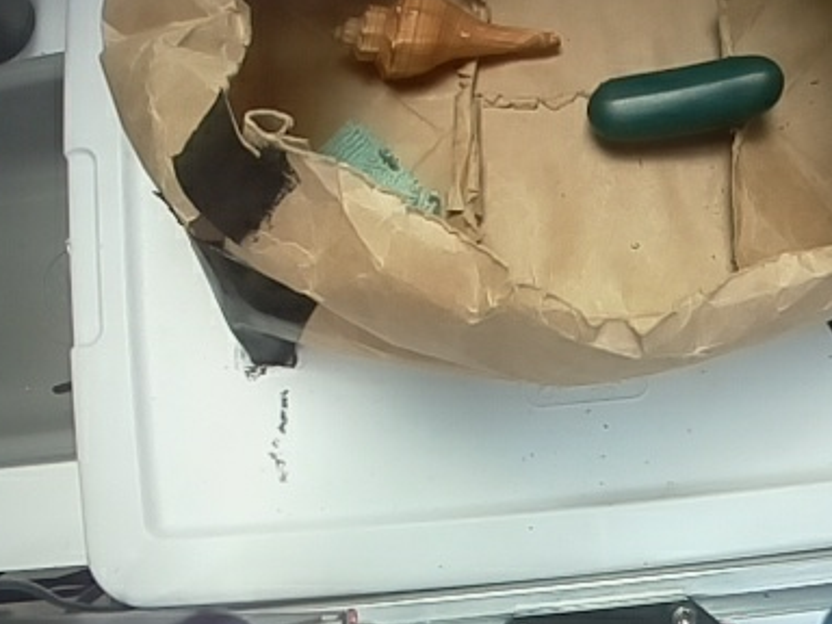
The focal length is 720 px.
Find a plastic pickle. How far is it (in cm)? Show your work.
Location: (685, 98)
Endpoints: (590, 121), (782, 86)
Apparent size = √((782 - 590)² + (121 - 86)²) = 195 px
Real size ≈ 7.2 cm
Distance = focal length · real size / apparent size = 720 · 7.2 / 195 = 26.6 cm
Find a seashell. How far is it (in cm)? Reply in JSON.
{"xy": [440, 40], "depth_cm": 26.8}
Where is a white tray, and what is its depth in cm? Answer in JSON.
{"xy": [579, 479], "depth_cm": 27.9}
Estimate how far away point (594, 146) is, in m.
0.287
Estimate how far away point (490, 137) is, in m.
0.287
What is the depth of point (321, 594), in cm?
28.0
